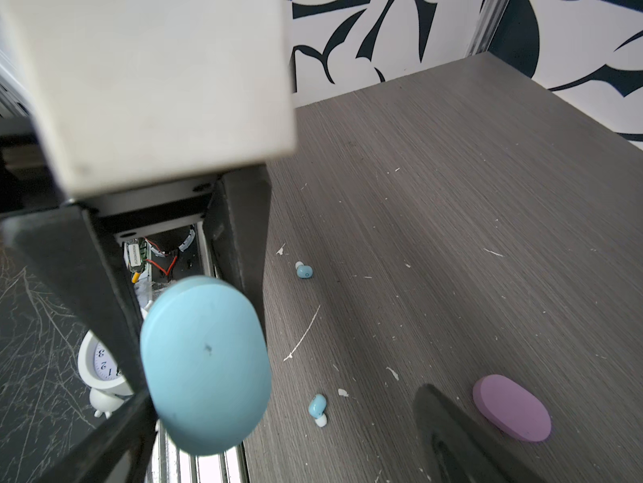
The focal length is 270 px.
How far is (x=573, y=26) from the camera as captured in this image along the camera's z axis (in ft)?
1.844

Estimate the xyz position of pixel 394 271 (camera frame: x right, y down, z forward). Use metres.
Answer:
(0.096, 0.038, 0.378)

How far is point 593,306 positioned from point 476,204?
0.173m

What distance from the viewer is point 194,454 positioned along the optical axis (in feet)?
0.300

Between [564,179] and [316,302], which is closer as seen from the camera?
[316,302]

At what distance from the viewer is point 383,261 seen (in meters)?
0.386

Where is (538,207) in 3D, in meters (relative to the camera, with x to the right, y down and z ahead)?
(0.318, -0.047, 0.439)

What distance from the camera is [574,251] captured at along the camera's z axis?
39.8 cm

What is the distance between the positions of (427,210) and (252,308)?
1.268 ft

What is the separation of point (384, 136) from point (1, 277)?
675mm

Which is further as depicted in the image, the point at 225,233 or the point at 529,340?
the point at 529,340

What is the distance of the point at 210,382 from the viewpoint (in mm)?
92

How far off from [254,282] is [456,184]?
440 millimetres

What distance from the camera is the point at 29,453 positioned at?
0.253m

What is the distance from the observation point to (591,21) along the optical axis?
540 millimetres

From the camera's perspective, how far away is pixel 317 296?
357mm

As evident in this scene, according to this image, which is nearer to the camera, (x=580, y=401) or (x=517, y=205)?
(x=580, y=401)

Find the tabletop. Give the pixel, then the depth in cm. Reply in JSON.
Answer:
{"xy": [462, 208], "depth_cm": 43.7}
